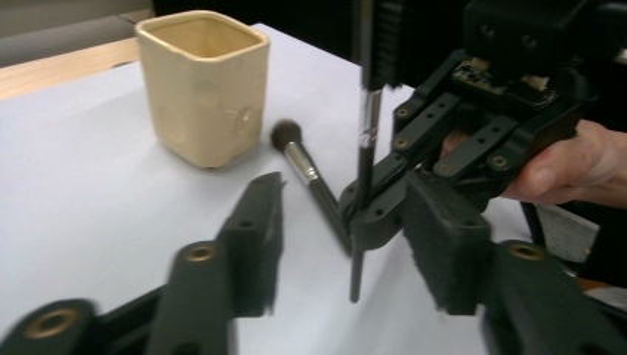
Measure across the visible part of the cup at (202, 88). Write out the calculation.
Physical size ≈ 9.7 cm
Edges: (148, 99), (266, 77)
Apparent size = √((266 − 148)² + (99 − 77)²) = 120 px
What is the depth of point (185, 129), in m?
0.259
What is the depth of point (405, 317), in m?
0.228
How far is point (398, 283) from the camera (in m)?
0.247
